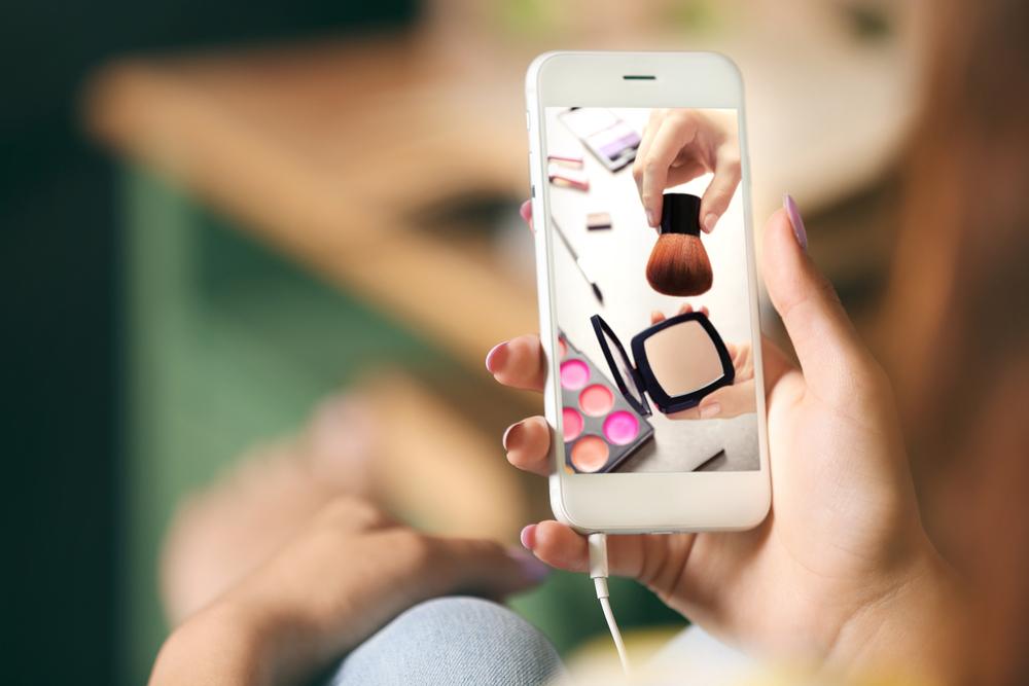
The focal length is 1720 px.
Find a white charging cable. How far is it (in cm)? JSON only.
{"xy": [603, 591], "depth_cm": 48.2}
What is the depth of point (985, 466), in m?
0.32
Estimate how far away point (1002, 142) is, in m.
0.33
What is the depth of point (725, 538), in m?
0.50
